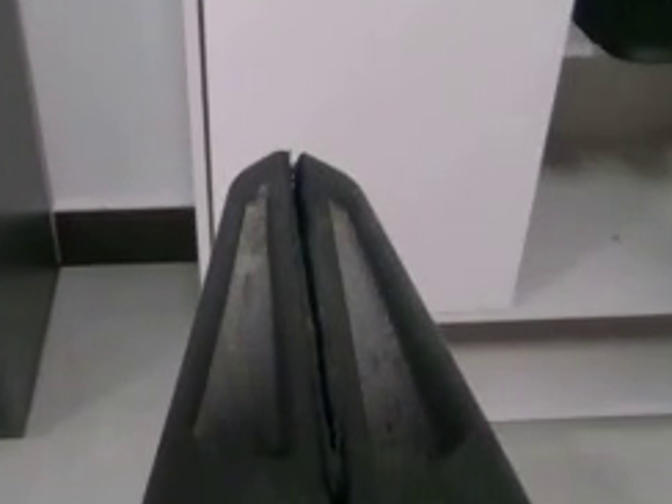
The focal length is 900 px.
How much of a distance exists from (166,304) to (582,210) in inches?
15.50

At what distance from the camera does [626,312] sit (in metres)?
0.72

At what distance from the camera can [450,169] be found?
2.039 ft

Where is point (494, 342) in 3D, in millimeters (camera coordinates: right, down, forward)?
(132, 79, 821)

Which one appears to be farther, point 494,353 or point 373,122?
point 494,353

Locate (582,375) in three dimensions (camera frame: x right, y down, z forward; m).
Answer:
(0.202, 0.104, 0.806)

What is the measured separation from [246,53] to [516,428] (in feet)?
1.33

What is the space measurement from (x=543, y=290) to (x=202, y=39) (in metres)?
0.34

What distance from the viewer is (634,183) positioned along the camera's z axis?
2.742 feet

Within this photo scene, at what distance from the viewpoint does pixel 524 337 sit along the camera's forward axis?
0.82m

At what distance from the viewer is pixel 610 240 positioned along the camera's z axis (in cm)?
77.6

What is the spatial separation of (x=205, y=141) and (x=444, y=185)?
0.541ft

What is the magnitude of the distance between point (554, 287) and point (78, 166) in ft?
1.50

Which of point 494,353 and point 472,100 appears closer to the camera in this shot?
point 472,100

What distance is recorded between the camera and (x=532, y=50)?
575 mm

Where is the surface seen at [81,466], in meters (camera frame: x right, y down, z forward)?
(-0.211, 0.177, 0.731)

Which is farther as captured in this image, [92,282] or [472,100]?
[92,282]

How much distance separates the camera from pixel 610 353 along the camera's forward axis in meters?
0.82

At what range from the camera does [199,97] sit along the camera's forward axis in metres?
0.56

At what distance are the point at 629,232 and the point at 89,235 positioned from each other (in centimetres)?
50.7

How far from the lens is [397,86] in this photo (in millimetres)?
578
